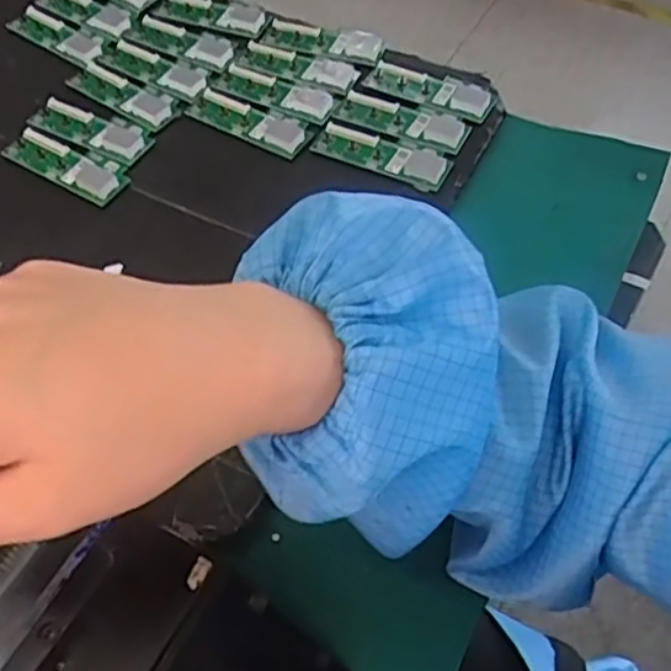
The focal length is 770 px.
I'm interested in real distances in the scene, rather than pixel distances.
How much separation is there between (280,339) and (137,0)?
1.791ft

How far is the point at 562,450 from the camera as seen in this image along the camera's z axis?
0.333 meters

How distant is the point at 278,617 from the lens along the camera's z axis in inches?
13.26

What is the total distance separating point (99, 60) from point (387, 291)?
47.6 centimetres

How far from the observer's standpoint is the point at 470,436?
0.848 feet

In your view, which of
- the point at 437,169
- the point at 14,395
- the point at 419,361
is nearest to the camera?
the point at 14,395

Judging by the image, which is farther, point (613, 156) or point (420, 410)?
point (613, 156)

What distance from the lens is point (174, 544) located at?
12.74 inches

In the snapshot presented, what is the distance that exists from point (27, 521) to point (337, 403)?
0.096 meters

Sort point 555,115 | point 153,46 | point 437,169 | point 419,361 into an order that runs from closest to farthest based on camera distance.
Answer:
point 419,361 < point 437,169 < point 153,46 < point 555,115

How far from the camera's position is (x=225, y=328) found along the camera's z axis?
22.3 cm

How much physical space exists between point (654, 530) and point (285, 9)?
89.06 inches

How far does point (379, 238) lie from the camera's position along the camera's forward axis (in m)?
0.267

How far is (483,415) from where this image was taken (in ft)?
0.861

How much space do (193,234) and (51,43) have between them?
0.831ft

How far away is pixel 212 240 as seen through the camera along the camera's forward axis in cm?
52.1

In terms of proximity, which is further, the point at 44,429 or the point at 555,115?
the point at 555,115

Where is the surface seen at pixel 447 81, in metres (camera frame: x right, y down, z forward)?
(0.087, -0.196, 0.589)

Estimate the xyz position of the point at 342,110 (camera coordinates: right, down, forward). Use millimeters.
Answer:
(6, -172, 581)

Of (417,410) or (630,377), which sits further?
(630,377)

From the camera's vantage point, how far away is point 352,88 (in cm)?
59.6

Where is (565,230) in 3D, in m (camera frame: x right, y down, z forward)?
(0.164, -0.075, 0.547)

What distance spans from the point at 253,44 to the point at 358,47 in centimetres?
8.9
